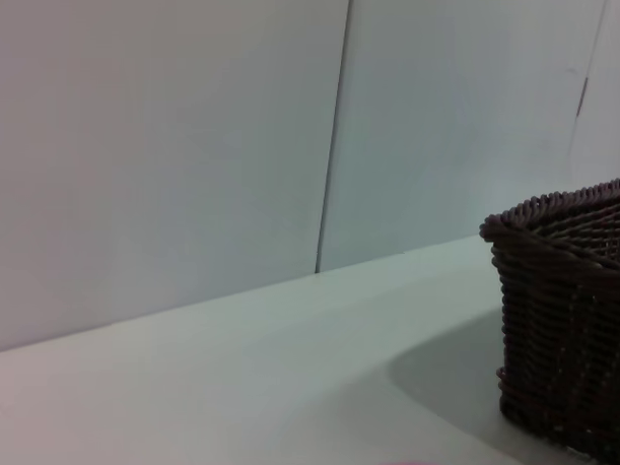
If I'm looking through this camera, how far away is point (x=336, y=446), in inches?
approx. 15.5 inches
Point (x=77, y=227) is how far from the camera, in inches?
approx. 17.8 inches
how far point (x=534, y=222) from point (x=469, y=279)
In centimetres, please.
approx. 23.0 centimetres
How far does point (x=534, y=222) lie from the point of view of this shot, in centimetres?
approx. 47.1 centimetres
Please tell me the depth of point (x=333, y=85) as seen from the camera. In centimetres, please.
approx. 57.5 centimetres
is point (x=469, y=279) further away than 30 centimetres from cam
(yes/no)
yes
